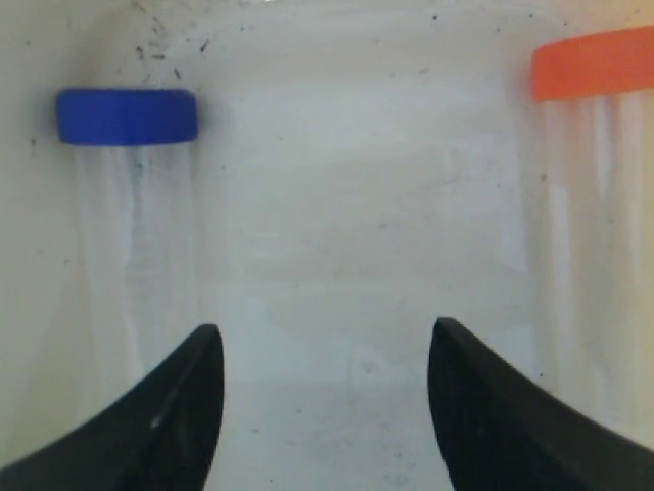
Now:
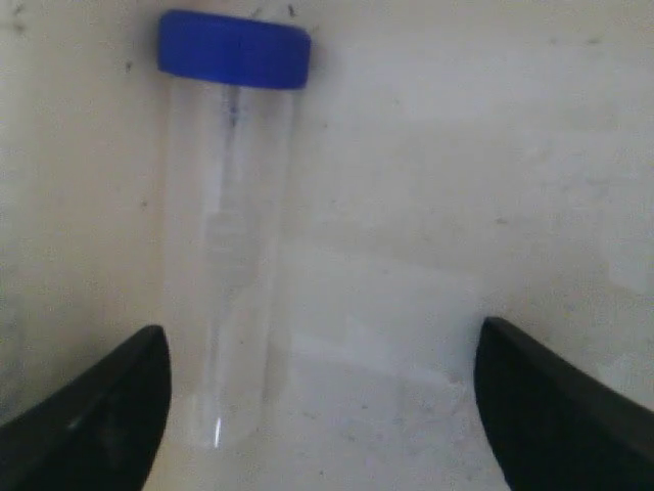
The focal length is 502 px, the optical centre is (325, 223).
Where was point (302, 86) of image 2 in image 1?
[195, 137]
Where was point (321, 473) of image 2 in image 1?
[270, 480]
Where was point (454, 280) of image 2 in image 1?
[354, 282]
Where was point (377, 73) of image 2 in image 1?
[259, 117]
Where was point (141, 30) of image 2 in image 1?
[40, 109]
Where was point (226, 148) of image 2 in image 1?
[135, 200]
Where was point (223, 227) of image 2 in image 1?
[143, 271]
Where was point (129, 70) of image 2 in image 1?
[34, 144]
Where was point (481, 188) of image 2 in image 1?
[362, 201]
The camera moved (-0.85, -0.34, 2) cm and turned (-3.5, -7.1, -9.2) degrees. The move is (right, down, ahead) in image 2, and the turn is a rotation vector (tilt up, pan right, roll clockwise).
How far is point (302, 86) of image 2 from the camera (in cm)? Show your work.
In image 1: (195, 137)
Lens distortion: small
With the camera's turn undone = (195, 137) rotated by (3.5, 7.1, 9.2) degrees = (276, 93)
Parallax in x = 276 − 302 = -26 px
Pixels from centre = 276 − 325 = -49 px
Depth = (focal length × move right − pixels from centre × move ahead) ÷ parallax = (502 × (-0.85) − (-49) × 2) ÷ (-26) = (-426.7 − (-98)) ÷ (-26) = -328.7 ÷ (-26) = 12.6 cm
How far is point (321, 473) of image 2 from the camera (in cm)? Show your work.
In image 1: (270, 480)
Lens distortion: small
With the camera's turn undone = (270, 480) rotated by (3.5, 7.1, 9.2) degrees = (296, 433)
Parallax in y = 433 − 473 = -40 px
Pixels from centre = 433 − 223 = 210 px
Depth = (focal length × move down − pixels from centre × move ahead) ÷ parallax = (502 × (-0.34) − 210 × 2) ÷ (-40) = (-170.68 − 420) ÷ (-40) = -590.68 ÷ (-40) = 14.8 cm
